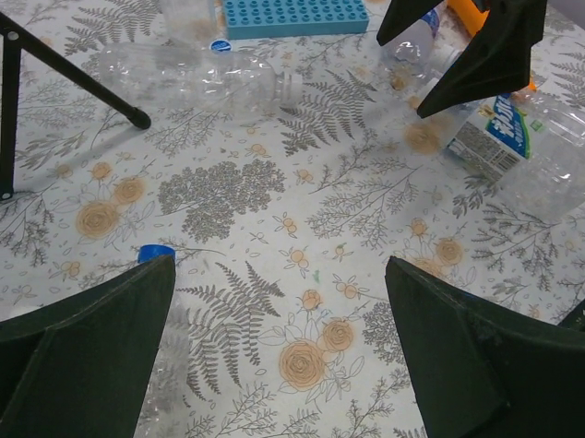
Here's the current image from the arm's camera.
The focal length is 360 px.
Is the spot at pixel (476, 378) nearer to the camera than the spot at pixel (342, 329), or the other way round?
the spot at pixel (476, 378)

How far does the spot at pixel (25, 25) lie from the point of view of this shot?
443 mm

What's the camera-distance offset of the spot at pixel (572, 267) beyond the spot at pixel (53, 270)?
59 mm

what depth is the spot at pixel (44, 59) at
272 mm

